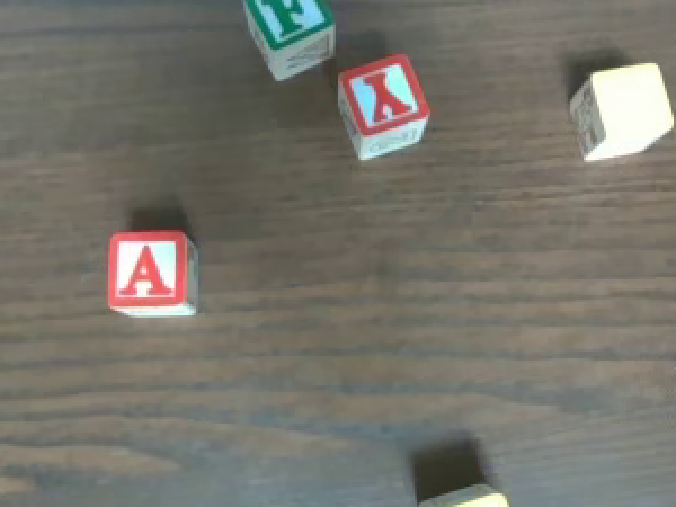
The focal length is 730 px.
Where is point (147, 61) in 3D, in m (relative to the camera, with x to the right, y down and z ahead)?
(-0.088, -0.089, 0.340)

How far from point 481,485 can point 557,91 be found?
18.0 cm

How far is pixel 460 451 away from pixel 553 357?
0.187 feet

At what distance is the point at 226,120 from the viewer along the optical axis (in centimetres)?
33.4

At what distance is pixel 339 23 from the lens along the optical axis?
34.5 cm

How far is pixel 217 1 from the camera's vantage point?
346mm

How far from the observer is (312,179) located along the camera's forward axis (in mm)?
329

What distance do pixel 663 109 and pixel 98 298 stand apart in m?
0.25

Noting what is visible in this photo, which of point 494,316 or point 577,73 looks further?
point 577,73

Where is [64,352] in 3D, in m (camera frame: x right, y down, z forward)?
(-0.117, 0.043, 0.312)

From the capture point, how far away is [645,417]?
1.017 ft

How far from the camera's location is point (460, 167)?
0.33 metres

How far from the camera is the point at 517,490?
0.30m

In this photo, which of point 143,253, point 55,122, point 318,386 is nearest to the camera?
point 143,253

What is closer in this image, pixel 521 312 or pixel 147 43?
pixel 521 312

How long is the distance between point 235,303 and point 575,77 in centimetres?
18.8

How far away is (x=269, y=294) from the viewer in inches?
12.55

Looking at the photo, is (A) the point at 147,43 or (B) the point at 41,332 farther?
(A) the point at 147,43

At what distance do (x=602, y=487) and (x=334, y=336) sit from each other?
12.9 cm

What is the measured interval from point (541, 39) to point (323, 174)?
122mm

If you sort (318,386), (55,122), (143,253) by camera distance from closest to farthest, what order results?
(143,253), (318,386), (55,122)

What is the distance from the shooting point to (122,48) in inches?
13.42

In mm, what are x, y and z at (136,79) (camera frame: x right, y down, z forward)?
(-93, -80, 338)
